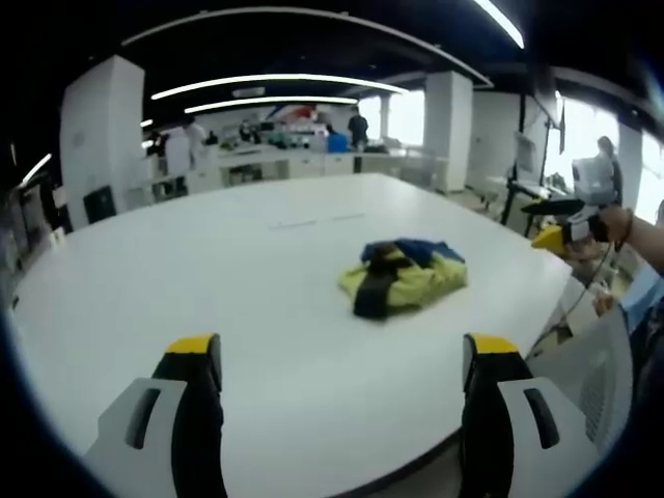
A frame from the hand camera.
- the crumpled garment located at (403, 275) distance from lens: 33.5cm.
- camera range to the big white table located at (209, 270): 39.7cm.
- camera depth of the spot at pixel (423, 130): 404.5cm.
- line length the big white table located at (209, 270) to the crumpled garment located at (403, 275): 37.4cm.
- measured depth of the spot at pixel (408, 130): 471.1cm.
- the spot at pixel (153, 246) compared to the spot at pixel (384, 305), nearer: The spot at pixel (384, 305).
- depth of the spot at pixel (298, 212): 68.3cm.
